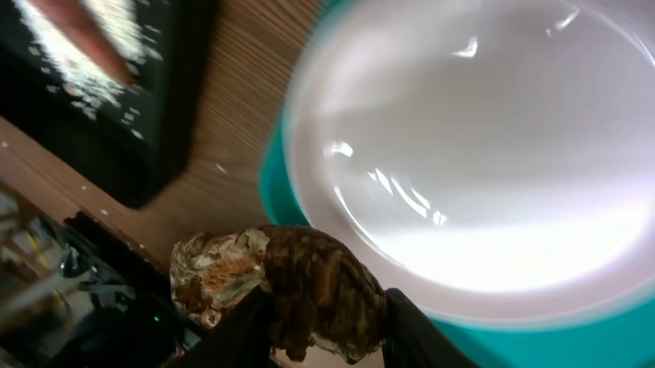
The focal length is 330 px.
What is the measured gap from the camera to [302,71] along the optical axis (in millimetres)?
164

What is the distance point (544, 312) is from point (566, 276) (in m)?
0.022

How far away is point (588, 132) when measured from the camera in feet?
0.469

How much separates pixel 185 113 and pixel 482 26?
0.183 meters

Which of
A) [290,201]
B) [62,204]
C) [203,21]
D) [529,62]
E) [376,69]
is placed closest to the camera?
[529,62]

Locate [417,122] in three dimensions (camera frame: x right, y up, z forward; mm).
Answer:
(46, 33, 172)

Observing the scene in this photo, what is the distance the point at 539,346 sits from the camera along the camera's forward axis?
20.6cm

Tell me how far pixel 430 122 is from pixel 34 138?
311mm

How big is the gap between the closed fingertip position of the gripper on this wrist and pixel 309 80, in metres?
0.114

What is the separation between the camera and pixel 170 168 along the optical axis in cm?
24.1

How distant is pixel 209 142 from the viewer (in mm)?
243

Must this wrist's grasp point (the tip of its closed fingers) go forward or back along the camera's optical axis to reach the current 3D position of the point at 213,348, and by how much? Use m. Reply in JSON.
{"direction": "back", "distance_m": 0.035}

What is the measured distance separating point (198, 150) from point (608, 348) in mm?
292

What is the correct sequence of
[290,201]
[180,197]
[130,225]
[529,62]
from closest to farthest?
[529,62] → [290,201] → [180,197] → [130,225]

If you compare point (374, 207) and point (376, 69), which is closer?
point (376, 69)

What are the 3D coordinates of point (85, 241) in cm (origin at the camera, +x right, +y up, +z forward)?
(-26.3, -6.1, 35.6)

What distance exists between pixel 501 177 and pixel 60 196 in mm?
443

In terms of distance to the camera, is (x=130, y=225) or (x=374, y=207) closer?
(x=374, y=207)

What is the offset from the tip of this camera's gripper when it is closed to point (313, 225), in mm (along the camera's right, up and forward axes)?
(-8, 9, 112)

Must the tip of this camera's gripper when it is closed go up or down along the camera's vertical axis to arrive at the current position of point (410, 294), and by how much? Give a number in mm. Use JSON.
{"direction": "down", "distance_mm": 35}

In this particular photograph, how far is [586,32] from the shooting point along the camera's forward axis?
12.6cm

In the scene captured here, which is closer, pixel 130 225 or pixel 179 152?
pixel 179 152

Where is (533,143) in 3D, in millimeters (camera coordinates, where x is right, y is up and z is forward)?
(96, 20, 154)

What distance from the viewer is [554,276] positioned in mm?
175

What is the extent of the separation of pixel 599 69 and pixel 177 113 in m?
0.222

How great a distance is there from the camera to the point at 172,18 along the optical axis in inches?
6.51

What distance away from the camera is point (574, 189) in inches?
6.13
